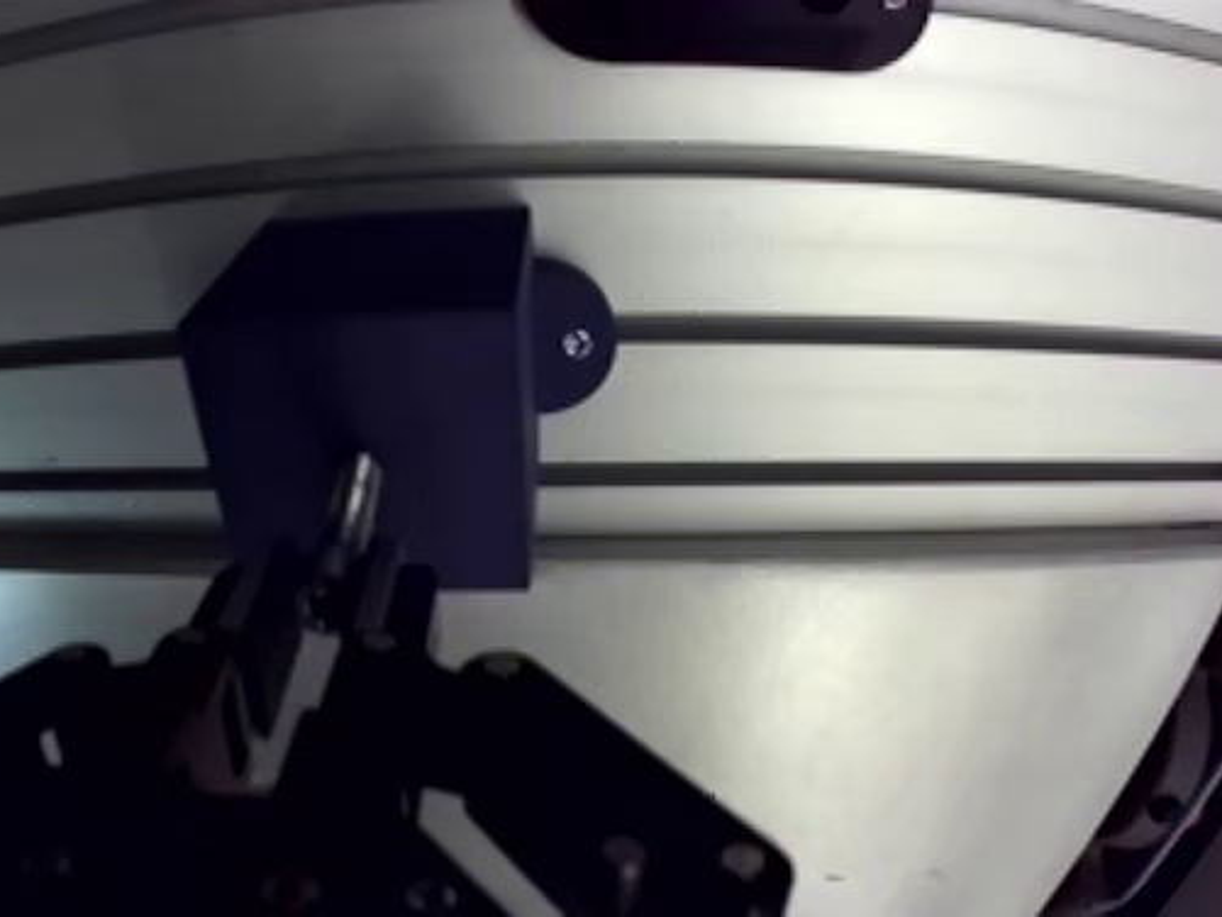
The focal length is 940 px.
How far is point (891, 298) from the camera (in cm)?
25.0
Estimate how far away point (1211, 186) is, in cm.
21.5
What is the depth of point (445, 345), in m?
0.192
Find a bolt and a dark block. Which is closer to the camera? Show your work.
Bolt: at (579, 340), depth ≈ 25.1 cm
Dark block: at (357, 330), depth ≈ 19.1 cm
Comparison: 19.1 < 25.1
Closer: dark block
